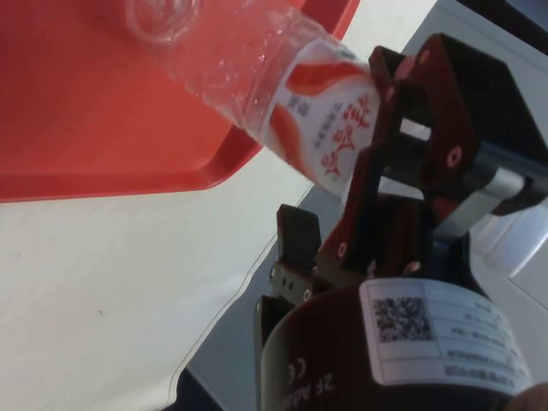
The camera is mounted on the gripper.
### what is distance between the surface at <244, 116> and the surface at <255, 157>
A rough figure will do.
11 inches.

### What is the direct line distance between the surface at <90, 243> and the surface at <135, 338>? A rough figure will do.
9 inches.

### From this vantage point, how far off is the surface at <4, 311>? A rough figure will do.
15 inches.

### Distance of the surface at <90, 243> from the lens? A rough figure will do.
16 inches.

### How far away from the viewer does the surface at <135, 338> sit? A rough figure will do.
23 inches.

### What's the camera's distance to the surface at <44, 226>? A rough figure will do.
14 inches.

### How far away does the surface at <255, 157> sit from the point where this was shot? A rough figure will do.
20 inches.

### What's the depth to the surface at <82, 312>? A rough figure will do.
18 inches.

